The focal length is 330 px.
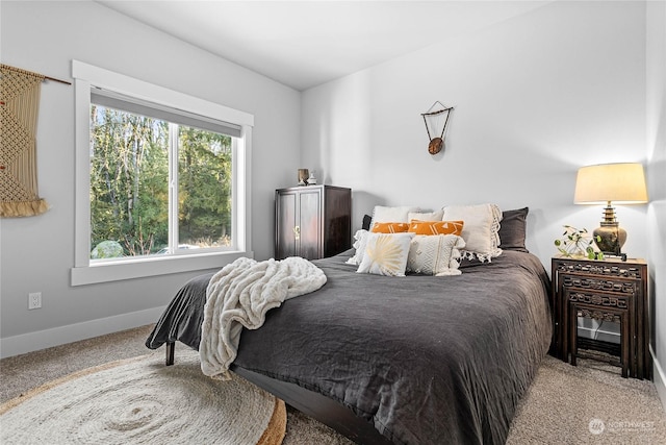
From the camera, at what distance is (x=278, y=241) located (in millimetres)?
3916

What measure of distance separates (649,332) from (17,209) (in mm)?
4306

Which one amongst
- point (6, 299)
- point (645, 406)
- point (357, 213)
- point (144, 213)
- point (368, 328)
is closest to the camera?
point (368, 328)

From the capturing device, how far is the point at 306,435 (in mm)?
1443

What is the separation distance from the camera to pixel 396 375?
3.40ft

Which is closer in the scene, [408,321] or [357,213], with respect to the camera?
[408,321]

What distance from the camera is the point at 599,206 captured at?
95.9 inches

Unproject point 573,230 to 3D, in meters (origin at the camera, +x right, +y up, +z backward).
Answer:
(1.83, -0.06, -2.52)

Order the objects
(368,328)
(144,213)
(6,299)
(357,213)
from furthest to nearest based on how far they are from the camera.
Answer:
1. (357,213)
2. (144,213)
3. (6,299)
4. (368,328)

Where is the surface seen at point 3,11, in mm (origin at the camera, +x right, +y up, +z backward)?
(-2227, 1421, -2246)

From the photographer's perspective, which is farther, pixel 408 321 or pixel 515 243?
pixel 515 243

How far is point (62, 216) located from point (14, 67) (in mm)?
1055

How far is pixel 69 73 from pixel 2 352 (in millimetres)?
2045

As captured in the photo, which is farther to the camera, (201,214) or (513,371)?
(201,214)

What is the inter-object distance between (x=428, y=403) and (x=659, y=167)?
6.38 ft

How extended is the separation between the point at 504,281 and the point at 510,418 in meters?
0.81

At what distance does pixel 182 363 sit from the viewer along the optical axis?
84.0 inches

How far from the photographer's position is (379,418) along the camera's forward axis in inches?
40.1

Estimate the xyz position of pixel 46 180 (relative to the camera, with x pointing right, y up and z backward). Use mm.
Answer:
(-2090, 303, -2422)

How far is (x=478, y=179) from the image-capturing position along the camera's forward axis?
118 inches

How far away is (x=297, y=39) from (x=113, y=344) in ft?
9.98

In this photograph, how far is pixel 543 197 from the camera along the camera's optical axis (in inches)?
105

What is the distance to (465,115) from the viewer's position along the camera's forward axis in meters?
3.08
